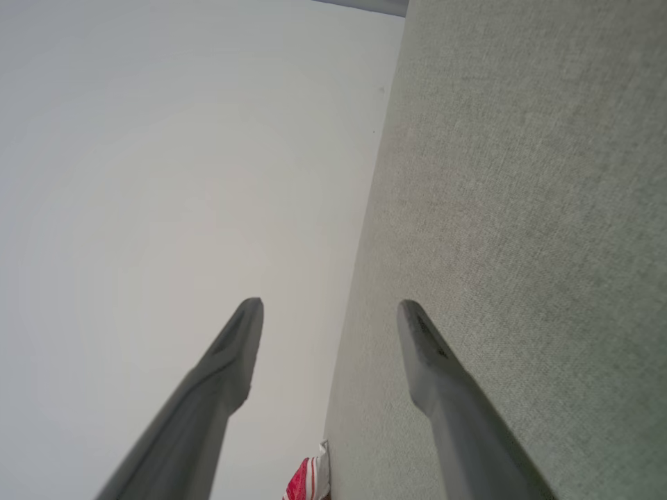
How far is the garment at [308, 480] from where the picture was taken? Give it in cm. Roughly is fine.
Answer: approximately 48 cm
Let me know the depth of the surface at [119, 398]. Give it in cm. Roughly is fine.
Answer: approximately 67 cm
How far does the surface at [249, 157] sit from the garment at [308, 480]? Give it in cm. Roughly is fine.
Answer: approximately 50 cm
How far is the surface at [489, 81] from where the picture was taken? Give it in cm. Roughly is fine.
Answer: approximately 18 cm
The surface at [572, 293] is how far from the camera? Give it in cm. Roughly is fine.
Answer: approximately 13 cm
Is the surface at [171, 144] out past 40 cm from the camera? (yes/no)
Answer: yes
